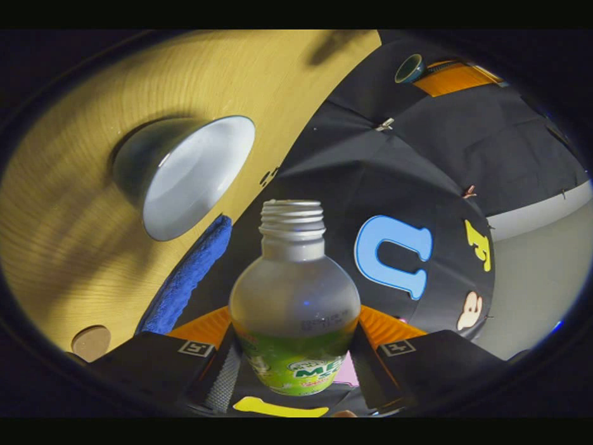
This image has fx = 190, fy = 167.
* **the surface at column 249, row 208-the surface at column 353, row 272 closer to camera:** The surface at column 353, row 272
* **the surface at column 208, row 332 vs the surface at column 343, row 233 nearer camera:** The surface at column 208, row 332
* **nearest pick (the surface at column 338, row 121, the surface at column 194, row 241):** The surface at column 194, row 241
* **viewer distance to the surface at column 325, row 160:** 643 mm
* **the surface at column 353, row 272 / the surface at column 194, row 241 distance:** 405 mm
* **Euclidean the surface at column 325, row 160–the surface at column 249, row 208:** 322 mm
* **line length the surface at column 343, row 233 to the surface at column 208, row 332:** 515 mm
